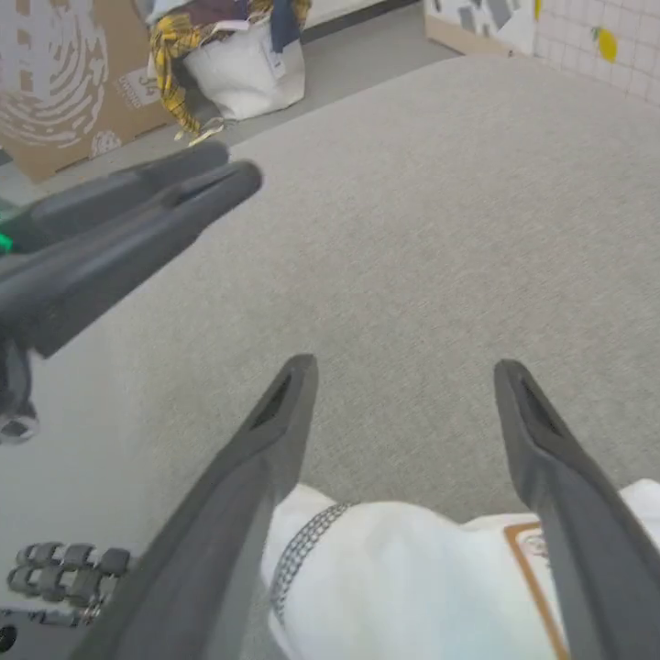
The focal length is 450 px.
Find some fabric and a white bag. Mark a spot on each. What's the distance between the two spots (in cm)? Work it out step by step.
Fabric: pixel (181, 33), depth ≈ 117.0 cm
White bag: pixel (250, 79), depth ≈ 131.4 cm
Gap across the image ≈ 15.4 cm
Depth gap = 131.4 - 117.0 = 14.4 cm
Total distance = √(gap across the image² + depth gap²) = √(15.4² + 14.4²) = 21.1 cm
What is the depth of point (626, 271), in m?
0.259
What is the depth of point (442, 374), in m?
0.241
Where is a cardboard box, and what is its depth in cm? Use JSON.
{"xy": [38, 58], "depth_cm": 121.9}
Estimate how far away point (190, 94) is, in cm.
143.5
